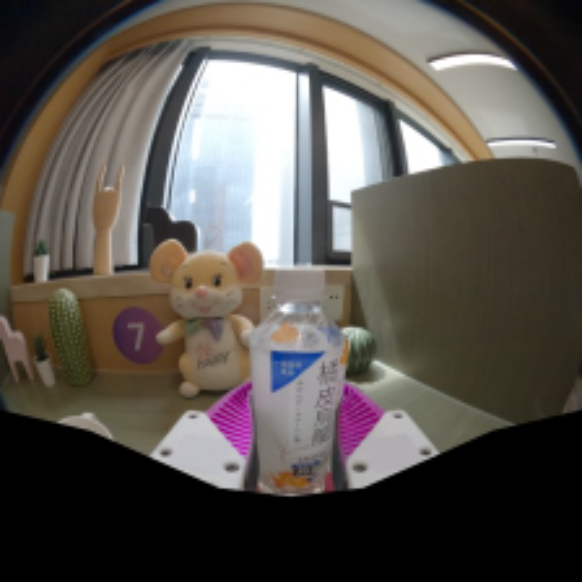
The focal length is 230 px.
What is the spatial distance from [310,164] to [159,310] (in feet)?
3.25

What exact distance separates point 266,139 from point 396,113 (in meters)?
1.27

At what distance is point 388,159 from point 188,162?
1304 mm

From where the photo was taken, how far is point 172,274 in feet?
1.12

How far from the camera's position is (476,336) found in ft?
0.84

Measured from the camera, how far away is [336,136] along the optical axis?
45.22 inches

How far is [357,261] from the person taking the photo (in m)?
0.52

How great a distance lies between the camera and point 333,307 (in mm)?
528

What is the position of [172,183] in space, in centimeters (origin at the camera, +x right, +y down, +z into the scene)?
(-54.1, -48.7, 84.6)

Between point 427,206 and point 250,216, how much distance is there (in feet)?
2.91

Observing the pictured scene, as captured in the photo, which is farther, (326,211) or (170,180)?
(326,211)

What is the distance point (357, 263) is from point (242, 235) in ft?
2.30

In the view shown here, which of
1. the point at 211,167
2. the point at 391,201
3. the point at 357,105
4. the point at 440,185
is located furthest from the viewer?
the point at 357,105

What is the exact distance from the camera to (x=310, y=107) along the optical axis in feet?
3.17

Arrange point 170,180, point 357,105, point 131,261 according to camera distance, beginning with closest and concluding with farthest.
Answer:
1. point 131,261
2. point 170,180
3. point 357,105

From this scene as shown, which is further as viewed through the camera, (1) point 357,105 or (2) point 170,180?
(1) point 357,105

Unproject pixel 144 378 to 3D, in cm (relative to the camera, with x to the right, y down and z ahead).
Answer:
(-29.3, 17.4, 35.5)

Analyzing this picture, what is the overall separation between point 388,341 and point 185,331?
392 millimetres

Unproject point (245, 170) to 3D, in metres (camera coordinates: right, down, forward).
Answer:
(-0.233, -0.605, 1.016)

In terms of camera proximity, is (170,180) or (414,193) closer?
(414,193)

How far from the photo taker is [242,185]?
1024mm

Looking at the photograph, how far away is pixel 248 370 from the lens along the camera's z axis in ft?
1.19

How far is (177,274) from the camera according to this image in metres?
0.33
